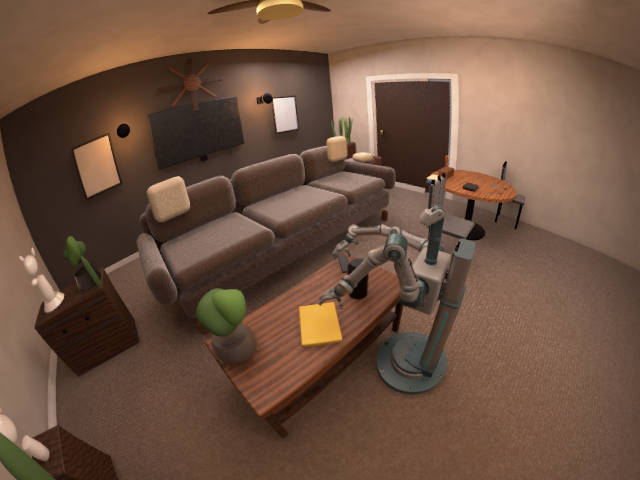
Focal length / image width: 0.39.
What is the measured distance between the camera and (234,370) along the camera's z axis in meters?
1.129

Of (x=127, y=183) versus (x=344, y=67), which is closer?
(x=127, y=183)

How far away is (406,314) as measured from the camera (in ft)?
6.656

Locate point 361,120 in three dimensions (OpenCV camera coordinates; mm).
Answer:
(889, -2559, 4841)

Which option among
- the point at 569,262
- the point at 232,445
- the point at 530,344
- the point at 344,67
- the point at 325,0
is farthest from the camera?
the point at 344,67

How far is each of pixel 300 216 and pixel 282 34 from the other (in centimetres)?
305.3

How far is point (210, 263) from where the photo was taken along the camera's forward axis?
1.833 m

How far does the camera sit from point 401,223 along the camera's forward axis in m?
3.493

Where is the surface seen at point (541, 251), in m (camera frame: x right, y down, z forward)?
(3.085, 0.160, 2.479)

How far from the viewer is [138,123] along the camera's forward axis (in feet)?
8.813

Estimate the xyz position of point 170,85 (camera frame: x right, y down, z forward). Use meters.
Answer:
(-2.289, -2.365, 2.794)

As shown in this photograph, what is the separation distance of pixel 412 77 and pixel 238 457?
5.411 m

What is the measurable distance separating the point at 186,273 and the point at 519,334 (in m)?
2.840

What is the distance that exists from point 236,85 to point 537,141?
5010 mm

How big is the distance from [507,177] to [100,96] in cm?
635.8

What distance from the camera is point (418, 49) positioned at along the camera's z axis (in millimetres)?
3217

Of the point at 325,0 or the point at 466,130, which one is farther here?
the point at 466,130

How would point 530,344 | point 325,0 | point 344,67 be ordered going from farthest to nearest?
point 344,67 → point 325,0 → point 530,344

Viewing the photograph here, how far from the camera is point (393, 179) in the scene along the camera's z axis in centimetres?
325.6

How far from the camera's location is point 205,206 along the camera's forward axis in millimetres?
2298

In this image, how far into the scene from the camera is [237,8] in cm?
155.3

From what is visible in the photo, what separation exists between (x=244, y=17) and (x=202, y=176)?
2586 millimetres
